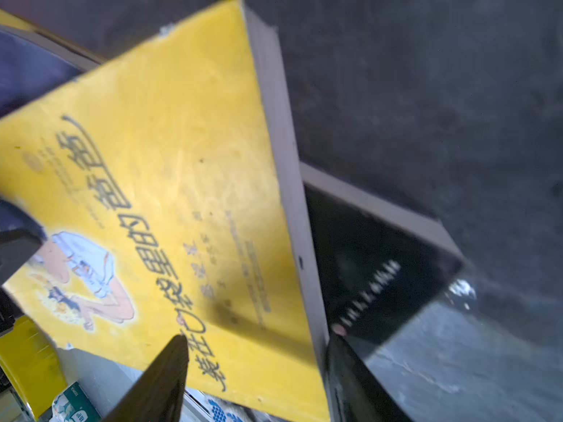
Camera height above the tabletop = 10.9 cm
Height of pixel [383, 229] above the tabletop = 2.9 cm
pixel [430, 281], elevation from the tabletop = 2.6 cm
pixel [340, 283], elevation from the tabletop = 3.0 cm
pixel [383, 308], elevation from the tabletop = 2.8 cm
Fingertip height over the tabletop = 5.3 cm
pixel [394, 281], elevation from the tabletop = 2.8 cm
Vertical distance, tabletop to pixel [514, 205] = 0.0 cm
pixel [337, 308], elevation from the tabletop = 3.0 cm
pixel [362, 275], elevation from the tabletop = 3.0 cm
